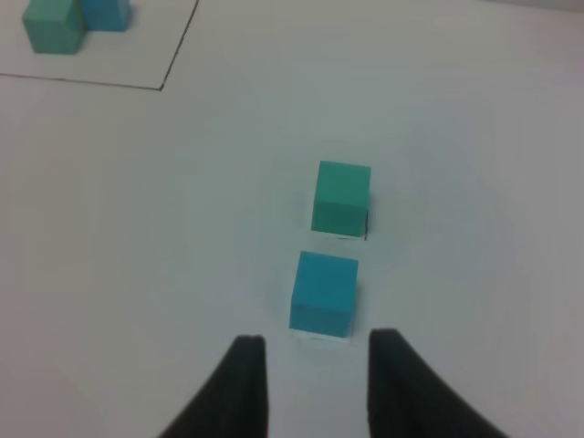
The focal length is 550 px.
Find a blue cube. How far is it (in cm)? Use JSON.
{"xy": [324, 294], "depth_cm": 36.3}
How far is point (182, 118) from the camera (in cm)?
52.0
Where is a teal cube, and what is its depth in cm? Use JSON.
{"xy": [342, 195], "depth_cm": 41.5}
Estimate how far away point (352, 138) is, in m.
0.515
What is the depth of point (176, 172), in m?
0.478
